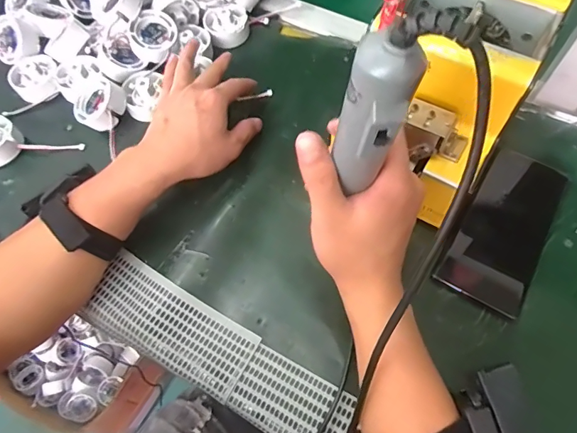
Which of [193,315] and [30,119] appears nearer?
[193,315]

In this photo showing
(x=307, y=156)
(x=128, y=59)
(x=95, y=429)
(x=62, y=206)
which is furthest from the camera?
(x=95, y=429)

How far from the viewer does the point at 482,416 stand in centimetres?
26.2

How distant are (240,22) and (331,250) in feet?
1.205

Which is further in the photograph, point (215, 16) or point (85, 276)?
point (215, 16)

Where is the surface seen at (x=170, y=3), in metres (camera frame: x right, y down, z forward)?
(-0.139, -0.251, 0.496)

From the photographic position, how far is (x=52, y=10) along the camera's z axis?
527mm

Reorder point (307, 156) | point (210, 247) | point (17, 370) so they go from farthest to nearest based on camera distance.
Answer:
point (17, 370) > point (210, 247) > point (307, 156)

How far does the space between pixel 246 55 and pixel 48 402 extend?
80.9cm

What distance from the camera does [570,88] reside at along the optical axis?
1.369 feet

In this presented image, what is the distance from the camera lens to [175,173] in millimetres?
369

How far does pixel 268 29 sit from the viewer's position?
0.532 m

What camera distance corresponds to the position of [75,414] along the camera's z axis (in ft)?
2.815

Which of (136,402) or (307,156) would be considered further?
(136,402)

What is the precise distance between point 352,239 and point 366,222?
0.015 meters

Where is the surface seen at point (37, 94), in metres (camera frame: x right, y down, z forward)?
(-0.297, -0.144, 0.496)

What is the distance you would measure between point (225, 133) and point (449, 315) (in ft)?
0.833

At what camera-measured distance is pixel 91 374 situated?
883 millimetres

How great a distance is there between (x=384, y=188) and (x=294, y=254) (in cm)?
14.2

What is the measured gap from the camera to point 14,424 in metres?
1.079

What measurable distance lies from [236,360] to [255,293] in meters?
0.057

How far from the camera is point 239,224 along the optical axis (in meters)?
0.407

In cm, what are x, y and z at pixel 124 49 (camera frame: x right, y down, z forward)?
(-19.0, -19.4, 48.7)
